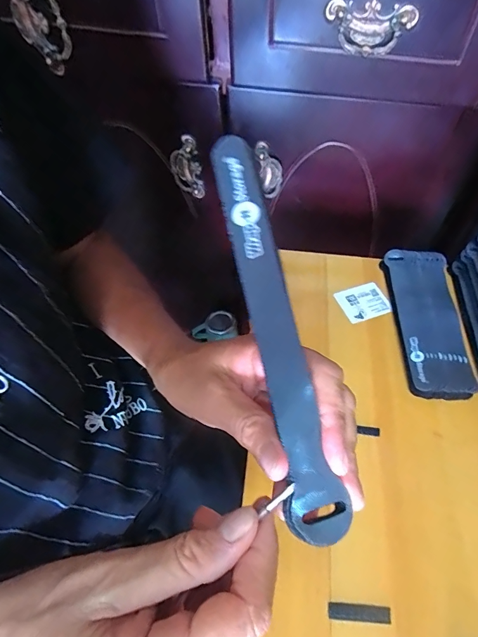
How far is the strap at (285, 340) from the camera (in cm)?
17.4
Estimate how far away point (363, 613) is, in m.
0.28
